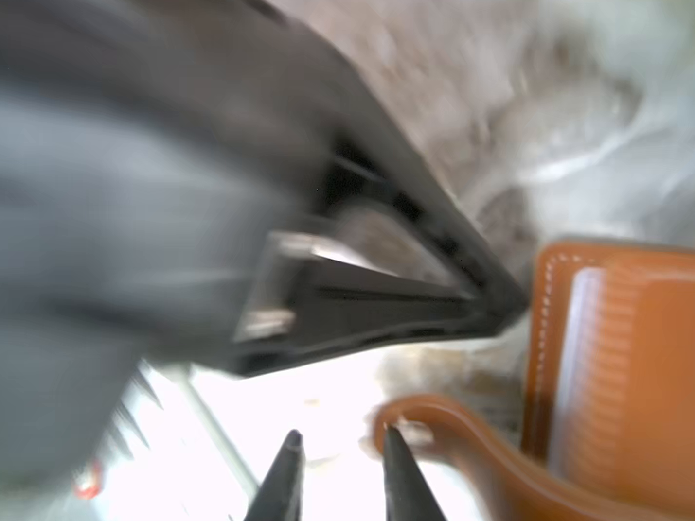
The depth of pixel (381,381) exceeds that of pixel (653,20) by 4.1 centimeters.
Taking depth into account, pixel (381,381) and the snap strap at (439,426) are 2.9 centimeters apart.
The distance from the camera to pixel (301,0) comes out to 12.9 centimeters.
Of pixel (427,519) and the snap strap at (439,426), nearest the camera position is pixel (427,519).
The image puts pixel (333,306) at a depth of 8.9 centimeters.
